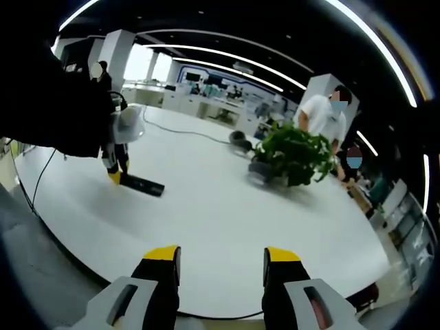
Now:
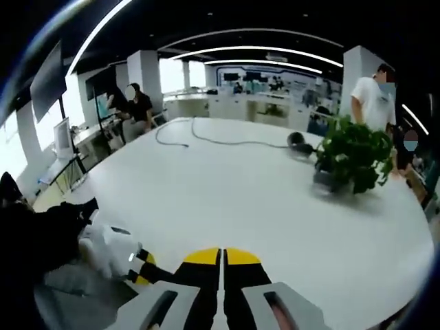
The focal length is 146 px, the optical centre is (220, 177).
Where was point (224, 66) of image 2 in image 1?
[190, 65]
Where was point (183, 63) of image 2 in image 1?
[154, 54]
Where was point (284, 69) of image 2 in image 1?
[247, 81]
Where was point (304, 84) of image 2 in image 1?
[261, 98]
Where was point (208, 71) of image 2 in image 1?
[173, 67]
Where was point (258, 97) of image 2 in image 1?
[212, 101]
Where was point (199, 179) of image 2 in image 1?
[141, 154]
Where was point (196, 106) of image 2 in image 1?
[151, 99]
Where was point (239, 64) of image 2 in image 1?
[205, 66]
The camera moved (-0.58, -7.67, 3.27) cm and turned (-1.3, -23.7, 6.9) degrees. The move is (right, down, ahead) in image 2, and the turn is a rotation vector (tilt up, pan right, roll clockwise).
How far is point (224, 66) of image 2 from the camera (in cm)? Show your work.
Match in image 1: (190, 65)
Lens distortion: too large to triangulate
Depth ≈ 410.1 cm
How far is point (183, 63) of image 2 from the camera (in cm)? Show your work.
Match in image 1: (154, 54)
Lens distortion: too large to triangulate
Depth ≈ 376.5 cm
